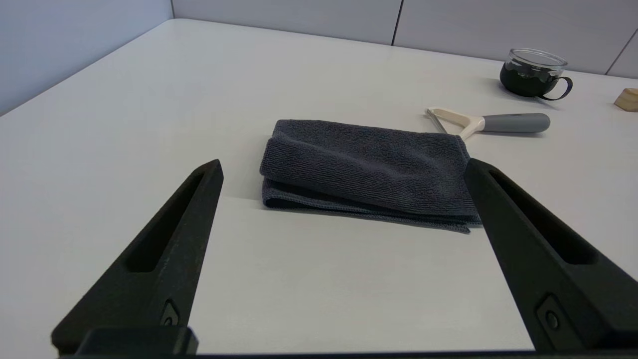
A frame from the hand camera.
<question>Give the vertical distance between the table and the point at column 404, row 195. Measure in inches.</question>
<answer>It's 0.6 inches up.</answer>
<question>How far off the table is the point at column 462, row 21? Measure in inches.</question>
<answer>It's 2.1 inches up.</answer>
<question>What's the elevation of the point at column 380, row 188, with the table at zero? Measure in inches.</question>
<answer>It's 0.7 inches up.</answer>
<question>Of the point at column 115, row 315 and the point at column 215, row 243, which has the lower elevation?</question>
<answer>The point at column 215, row 243 is lower.</answer>
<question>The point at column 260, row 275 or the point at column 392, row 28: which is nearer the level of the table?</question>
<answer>It's the point at column 260, row 275.</answer>
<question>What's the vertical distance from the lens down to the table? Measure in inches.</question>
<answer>The camera is at 7.1 inches.</answer>
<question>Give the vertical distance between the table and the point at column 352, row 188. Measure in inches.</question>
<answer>Its height is 0.7 inches.</answer>
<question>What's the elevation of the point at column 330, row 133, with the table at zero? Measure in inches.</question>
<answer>It's 0.9 inches up.</answer>
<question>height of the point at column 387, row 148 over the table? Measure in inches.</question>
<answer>Its height is 0.9 inches.</answer>
